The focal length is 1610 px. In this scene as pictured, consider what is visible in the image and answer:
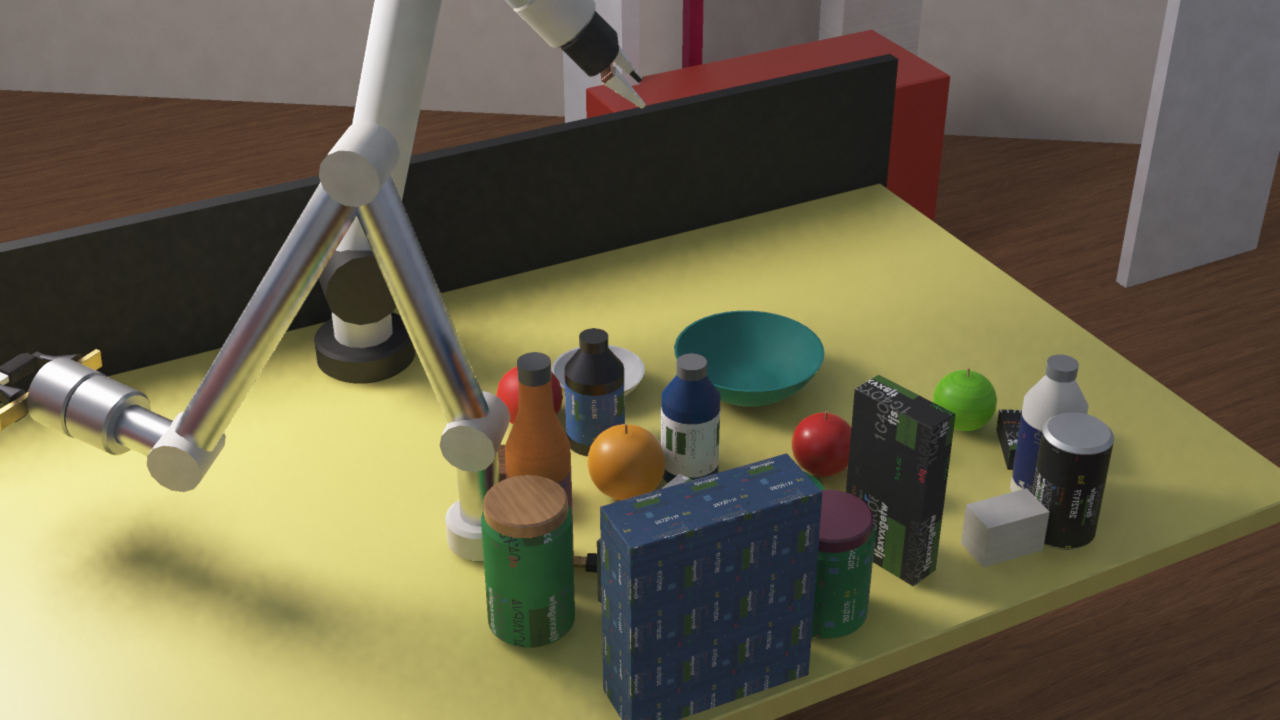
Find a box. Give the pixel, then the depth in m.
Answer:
(901, 473), 1.466 m

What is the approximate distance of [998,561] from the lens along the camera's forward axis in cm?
154.3

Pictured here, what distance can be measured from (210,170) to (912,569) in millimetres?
3159

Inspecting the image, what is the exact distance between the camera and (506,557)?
4.548ft

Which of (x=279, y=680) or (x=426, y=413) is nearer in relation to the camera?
(x=279, y=680)

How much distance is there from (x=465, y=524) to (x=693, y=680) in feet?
0.992

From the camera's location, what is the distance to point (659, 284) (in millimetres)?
1987

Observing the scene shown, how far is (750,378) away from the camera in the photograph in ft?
5.920

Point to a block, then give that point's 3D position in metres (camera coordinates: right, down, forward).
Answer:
(1004, 527), at (0.344, 0.158, 1.521)

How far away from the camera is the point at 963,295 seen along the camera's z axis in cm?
196.4

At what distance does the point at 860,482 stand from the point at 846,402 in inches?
10.58

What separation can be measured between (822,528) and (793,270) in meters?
0.664

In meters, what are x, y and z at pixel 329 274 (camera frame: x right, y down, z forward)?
(-0.334, -0.092, 1.732)

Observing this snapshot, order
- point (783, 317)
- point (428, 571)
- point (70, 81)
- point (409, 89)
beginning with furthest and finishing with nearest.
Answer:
point (70, 81), point (783, 317), point (409, 89), point (428, 571)

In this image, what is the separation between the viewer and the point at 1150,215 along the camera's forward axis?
11.959 feet

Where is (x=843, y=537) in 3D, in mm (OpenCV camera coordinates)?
(176, 154, 1395)

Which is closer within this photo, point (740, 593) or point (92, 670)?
point (740, 593)

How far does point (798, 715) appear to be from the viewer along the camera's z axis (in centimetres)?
260.2

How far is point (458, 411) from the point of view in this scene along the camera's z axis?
1.467 meters
